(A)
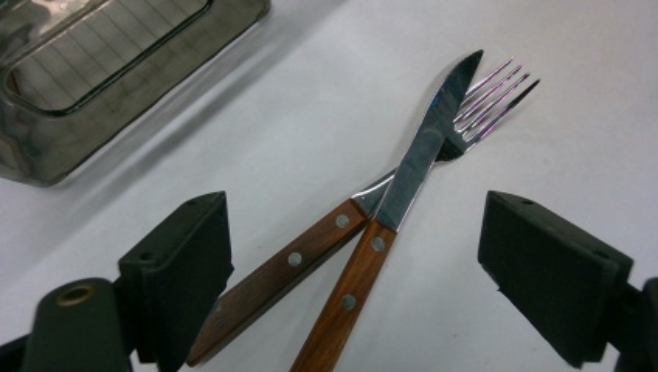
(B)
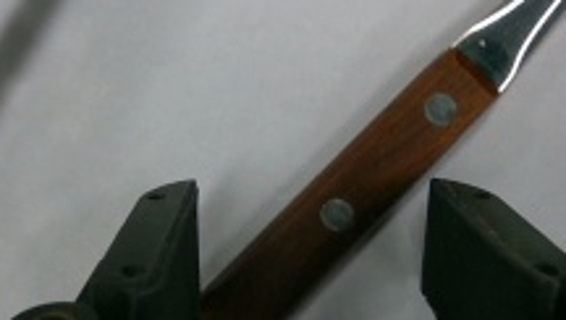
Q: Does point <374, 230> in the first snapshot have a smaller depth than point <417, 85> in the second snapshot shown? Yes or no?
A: no
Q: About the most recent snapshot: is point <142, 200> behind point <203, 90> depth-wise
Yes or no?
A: no
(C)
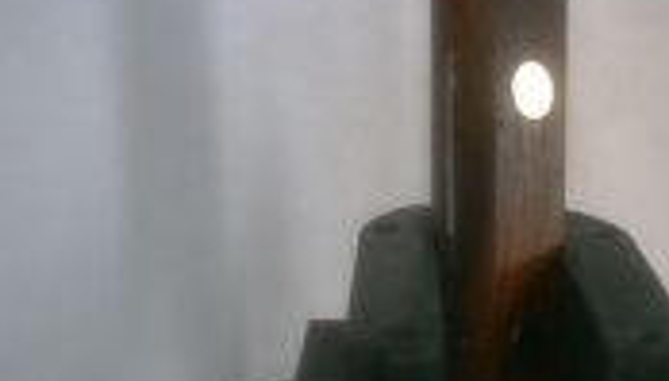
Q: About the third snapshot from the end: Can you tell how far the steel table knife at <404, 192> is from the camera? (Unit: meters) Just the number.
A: 0.159
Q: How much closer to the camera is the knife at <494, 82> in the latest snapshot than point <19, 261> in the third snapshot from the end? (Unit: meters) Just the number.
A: 0.074
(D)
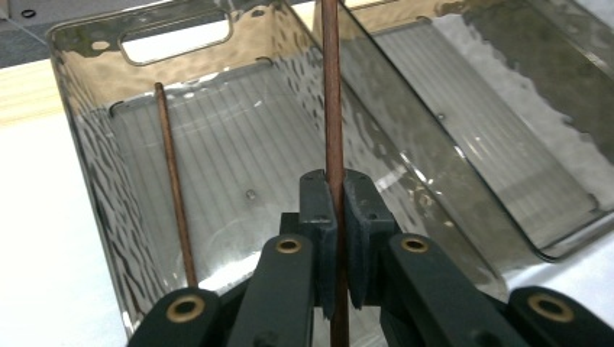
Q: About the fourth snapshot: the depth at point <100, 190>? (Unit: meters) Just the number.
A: 0.159
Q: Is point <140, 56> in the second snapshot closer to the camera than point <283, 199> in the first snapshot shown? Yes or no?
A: yes
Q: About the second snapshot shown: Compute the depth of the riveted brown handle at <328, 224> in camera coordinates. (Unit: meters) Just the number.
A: 0.108
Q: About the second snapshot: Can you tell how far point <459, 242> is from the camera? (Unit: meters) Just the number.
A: 0.083
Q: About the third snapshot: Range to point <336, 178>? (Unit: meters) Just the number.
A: 0.151
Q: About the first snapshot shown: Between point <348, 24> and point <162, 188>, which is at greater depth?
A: point <348, 24>
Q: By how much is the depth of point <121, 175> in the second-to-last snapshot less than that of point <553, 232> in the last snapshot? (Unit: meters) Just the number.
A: 0.107
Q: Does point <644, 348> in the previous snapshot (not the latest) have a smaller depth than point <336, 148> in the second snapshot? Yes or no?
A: yes
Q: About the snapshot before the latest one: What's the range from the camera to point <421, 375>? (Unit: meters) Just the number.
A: 0.069
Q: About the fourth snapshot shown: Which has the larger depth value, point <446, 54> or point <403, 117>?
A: point <446, 54>
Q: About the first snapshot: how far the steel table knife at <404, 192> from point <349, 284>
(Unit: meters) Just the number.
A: 0.049
